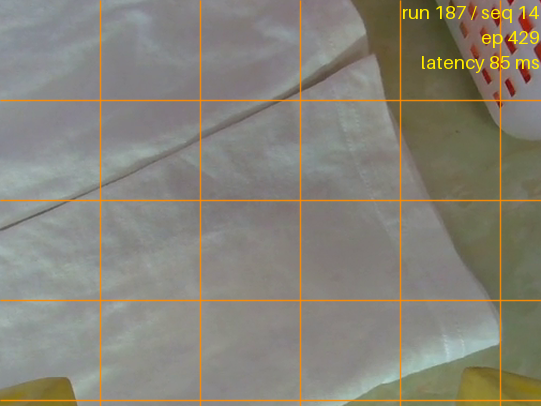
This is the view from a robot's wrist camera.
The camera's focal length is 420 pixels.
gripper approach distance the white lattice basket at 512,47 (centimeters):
8
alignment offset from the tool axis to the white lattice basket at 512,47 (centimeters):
8 to the right, 7 up
